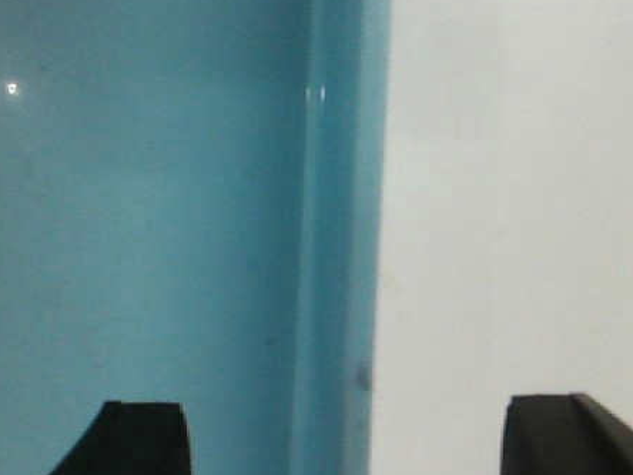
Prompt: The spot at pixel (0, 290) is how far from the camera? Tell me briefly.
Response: The depth of the spot at pixel (0, 290) is 188 mm.

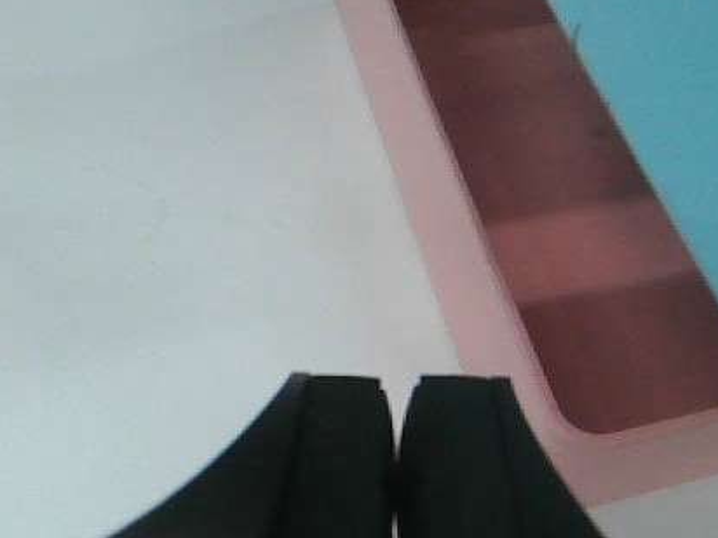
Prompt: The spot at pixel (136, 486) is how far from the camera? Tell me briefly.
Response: The depth of the spot at pixel (136, 486) is 324 mm.

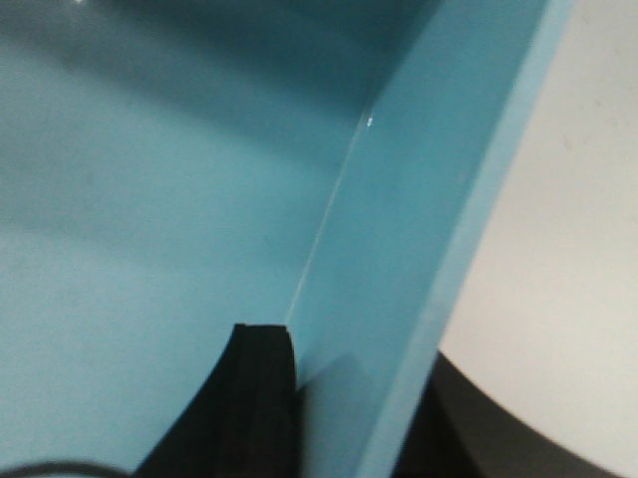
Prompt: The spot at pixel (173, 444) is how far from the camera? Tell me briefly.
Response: The depth of the spot at pixel (173, 444) is 70 mm.

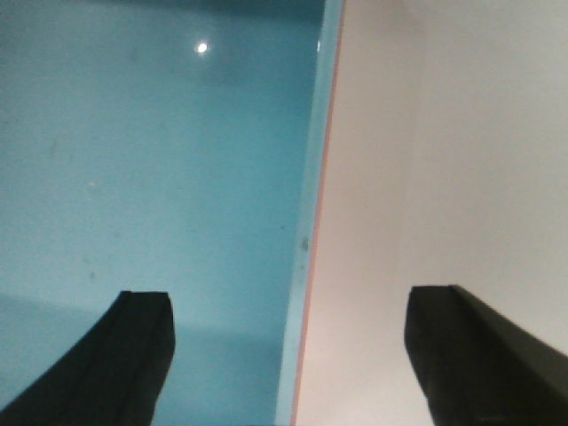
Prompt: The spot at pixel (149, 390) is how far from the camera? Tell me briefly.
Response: The depth of the spot at pixel (149, 390) is 91 mm.

